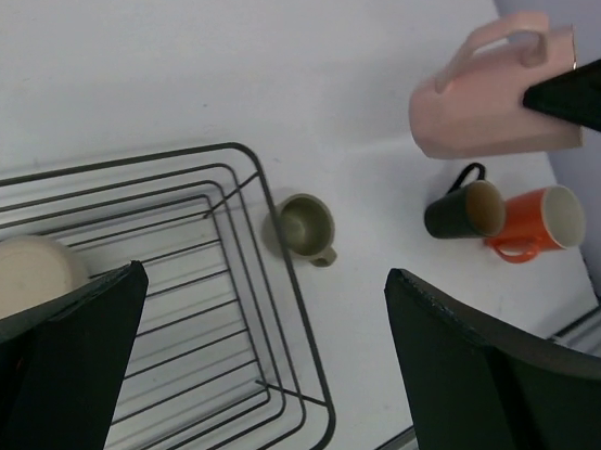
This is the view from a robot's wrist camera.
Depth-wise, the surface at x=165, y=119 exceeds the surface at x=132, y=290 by 292 mm.
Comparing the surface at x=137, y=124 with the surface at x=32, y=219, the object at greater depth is the surface at x=137, y=124.
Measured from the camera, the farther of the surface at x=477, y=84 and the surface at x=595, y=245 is the surface at x=595, y=245.
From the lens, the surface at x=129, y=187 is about 400 mm away.
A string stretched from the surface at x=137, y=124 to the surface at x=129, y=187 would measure 65 mm.
